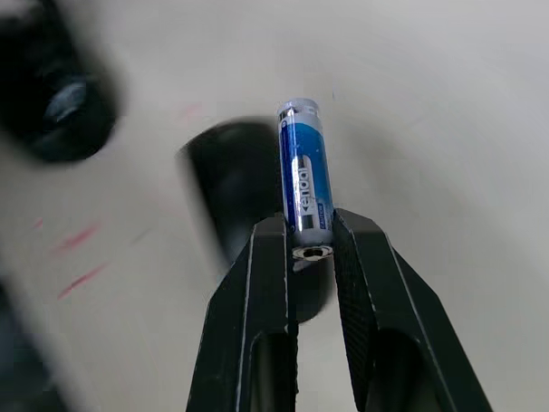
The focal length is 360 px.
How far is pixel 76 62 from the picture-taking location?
0.192 metres

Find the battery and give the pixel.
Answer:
(303, 180)

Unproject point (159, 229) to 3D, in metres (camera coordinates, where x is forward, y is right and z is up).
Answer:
(0.185, -0.060, -0.013)

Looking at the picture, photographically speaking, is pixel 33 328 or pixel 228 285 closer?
pixel 228 285

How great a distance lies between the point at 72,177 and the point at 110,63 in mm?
76

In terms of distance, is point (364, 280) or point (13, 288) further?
point (13, 288)

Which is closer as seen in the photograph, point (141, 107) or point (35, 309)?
point (35, 309)

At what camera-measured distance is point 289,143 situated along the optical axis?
111 millimetres

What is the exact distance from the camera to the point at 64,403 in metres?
0.158

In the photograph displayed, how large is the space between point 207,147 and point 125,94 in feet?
0.223

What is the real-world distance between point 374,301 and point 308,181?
0.160ft

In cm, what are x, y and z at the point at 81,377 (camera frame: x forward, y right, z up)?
(16.5, -9.1, -8.1)

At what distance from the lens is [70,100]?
0.610 ft

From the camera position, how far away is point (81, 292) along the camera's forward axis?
17.5 centimetres

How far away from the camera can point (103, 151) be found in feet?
0.651

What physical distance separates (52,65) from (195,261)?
13.4cm

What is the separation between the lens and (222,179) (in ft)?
0.570

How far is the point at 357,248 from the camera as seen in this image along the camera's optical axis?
0.235 ft
